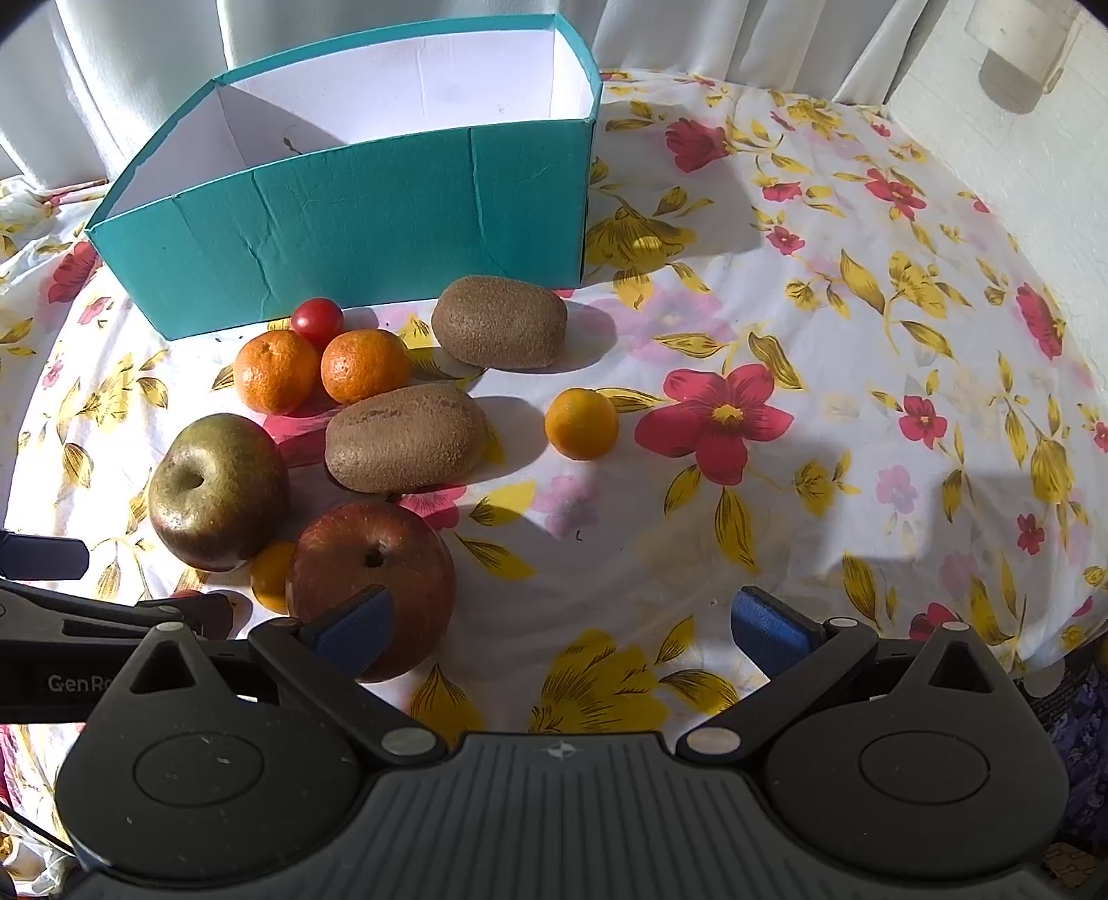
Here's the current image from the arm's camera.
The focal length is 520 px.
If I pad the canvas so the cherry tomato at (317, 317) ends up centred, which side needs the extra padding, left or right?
left

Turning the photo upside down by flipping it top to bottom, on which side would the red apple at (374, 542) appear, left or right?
left

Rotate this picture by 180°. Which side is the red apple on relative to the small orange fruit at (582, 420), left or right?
right

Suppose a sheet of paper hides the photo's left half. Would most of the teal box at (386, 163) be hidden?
yes

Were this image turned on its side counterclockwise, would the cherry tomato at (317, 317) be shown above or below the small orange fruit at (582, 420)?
below

